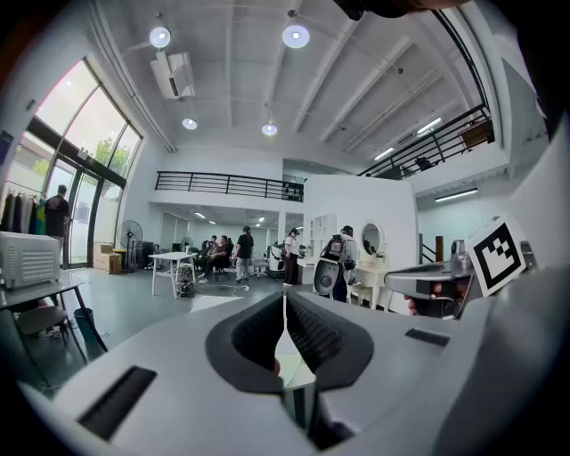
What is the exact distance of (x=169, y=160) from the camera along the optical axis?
16.574ft

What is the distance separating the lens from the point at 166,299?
204.9 centimetres

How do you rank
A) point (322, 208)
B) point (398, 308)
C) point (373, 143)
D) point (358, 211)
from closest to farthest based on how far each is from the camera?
point (398, 308) < point (358, 211) < point (322, 208) < point (373, 143)

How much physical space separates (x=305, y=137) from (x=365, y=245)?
22.519 feet

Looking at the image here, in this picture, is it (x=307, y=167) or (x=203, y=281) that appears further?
(x=307, y=167)

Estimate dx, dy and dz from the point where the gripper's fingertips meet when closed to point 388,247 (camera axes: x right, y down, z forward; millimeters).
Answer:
(1956, 348, 2069)

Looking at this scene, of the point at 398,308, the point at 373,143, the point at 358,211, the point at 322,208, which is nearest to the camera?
the point at 398,308

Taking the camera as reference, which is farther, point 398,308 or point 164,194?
point 164,194

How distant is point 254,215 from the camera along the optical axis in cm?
674.7

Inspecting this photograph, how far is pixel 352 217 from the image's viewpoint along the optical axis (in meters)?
3.155

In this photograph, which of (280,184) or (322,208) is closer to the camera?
(322,208)

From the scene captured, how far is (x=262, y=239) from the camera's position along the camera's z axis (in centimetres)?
967.0

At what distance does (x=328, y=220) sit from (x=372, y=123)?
5946 millimetres

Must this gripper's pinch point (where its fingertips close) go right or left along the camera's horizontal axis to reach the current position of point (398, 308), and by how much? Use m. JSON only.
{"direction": "right", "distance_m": 2.075}

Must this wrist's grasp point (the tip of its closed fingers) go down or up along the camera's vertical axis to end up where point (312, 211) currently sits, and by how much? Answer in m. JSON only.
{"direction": "up", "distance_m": 0.635}

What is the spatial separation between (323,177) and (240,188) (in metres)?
3.572

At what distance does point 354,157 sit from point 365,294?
8285 mm

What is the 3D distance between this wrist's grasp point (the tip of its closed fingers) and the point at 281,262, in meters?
4.856

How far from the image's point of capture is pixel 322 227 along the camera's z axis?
387.1cm

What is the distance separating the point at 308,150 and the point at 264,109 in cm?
310.7

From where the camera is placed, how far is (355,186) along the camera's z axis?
311.0 cm

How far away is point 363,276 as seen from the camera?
229.3cm

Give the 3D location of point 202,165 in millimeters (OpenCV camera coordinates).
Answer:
(-3860, -2856, 5452)

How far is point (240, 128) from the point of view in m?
5.956

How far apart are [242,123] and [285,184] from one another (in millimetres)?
3881

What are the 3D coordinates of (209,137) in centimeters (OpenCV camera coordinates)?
(-377.2, -444.4, 555.1)

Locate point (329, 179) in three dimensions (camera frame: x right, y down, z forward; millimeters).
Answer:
(1490, -1578, 4315)
